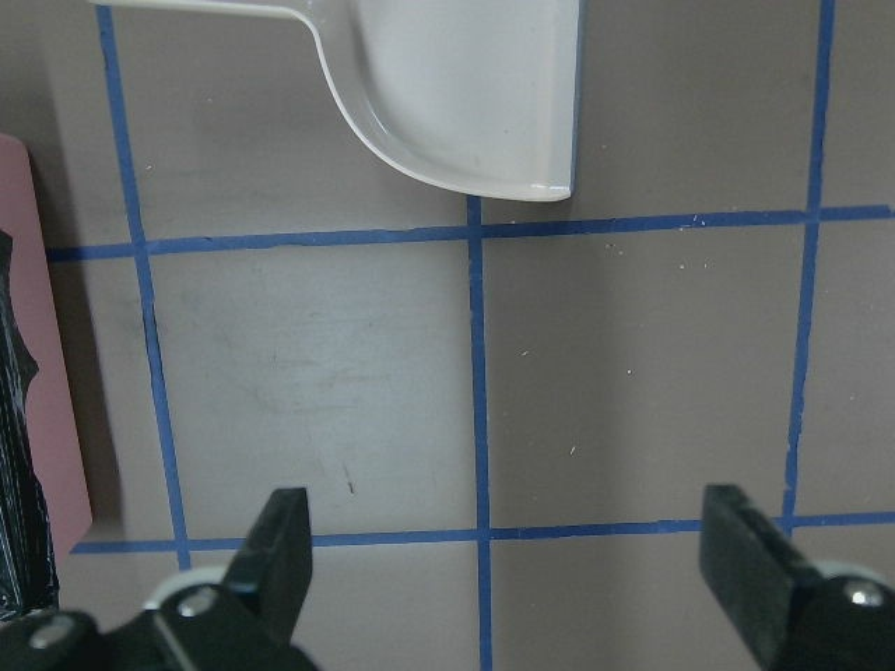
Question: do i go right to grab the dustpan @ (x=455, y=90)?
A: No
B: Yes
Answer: A

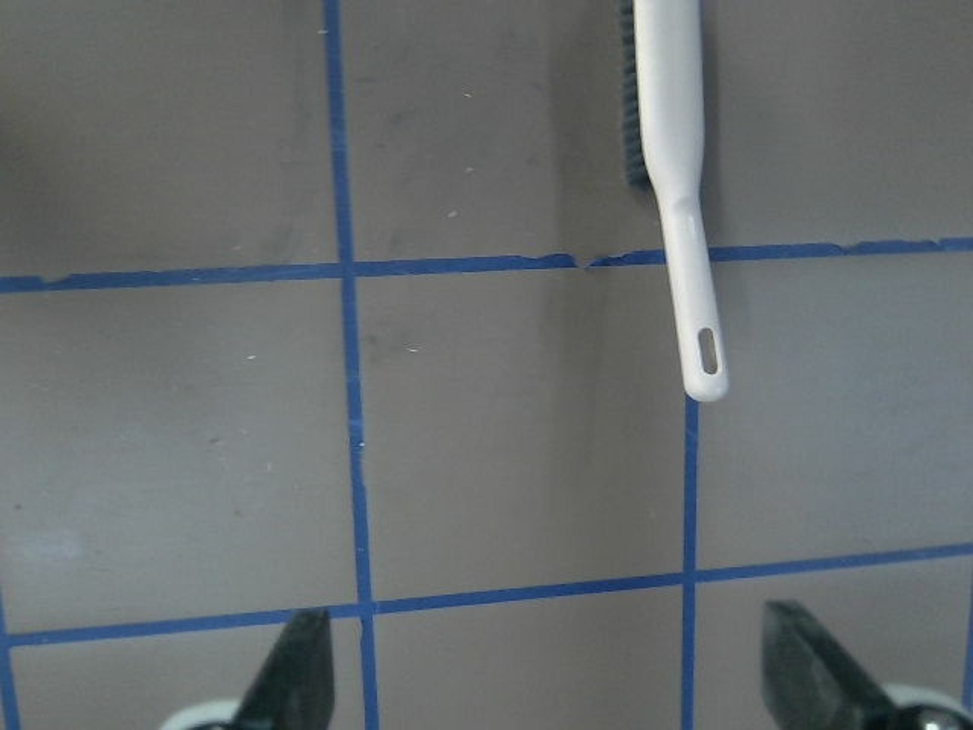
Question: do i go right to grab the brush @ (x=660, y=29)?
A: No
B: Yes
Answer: B

